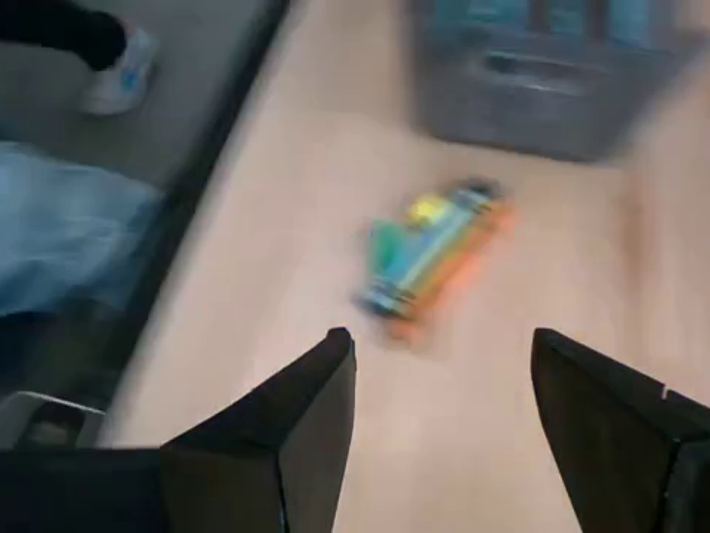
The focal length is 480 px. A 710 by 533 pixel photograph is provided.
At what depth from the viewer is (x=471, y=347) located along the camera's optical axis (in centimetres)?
21.6

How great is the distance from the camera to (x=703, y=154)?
24.8 centimetres

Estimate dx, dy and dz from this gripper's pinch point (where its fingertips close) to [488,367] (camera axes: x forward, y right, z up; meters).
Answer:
(0.104, 0.038, -0.027)

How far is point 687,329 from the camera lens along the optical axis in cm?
20.8

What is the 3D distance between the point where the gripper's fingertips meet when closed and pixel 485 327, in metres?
0.12

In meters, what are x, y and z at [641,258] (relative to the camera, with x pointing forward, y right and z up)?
(0.225, 0.143, 0.004)

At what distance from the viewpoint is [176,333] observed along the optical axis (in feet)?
0.77

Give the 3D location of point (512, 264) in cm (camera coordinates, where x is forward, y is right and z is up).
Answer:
(23.1, 7.8, 0.1)

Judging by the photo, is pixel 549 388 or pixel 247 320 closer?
pixel 549 388

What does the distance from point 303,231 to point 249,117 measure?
0.09m

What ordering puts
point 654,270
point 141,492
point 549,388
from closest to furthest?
1. point 141,492
2. point 549,388
3. point 654,270

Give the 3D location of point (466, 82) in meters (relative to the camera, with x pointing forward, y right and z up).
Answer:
(0.218, 0.052, 0.086)

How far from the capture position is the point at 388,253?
23.3 cm

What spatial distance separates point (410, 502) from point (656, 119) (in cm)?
24.7

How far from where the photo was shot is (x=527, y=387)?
205 mm

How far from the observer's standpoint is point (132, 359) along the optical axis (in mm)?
231

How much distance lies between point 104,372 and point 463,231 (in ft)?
0.58

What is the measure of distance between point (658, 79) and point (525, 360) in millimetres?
134

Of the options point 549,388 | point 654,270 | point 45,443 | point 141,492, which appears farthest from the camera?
point 654,270

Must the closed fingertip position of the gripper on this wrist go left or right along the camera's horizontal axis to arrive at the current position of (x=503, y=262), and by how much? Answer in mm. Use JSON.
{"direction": "right", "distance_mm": 52}

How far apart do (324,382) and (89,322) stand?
7.93 inches

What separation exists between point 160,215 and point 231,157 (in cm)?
4.9

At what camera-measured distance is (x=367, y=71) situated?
0.29m

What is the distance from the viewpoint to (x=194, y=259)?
0.820 feet

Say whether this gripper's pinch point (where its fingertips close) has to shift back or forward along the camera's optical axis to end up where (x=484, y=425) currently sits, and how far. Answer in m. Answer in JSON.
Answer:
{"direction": "forward", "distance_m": 0.093}
